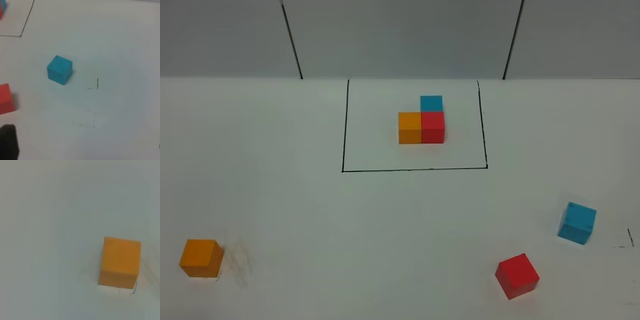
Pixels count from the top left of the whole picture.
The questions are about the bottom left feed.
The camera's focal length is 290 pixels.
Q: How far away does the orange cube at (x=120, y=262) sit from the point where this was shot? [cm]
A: 34.4 centimetres
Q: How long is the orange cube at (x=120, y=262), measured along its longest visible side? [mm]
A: 65 millimetres
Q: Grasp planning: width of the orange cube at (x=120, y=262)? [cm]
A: 4.5 centimetres
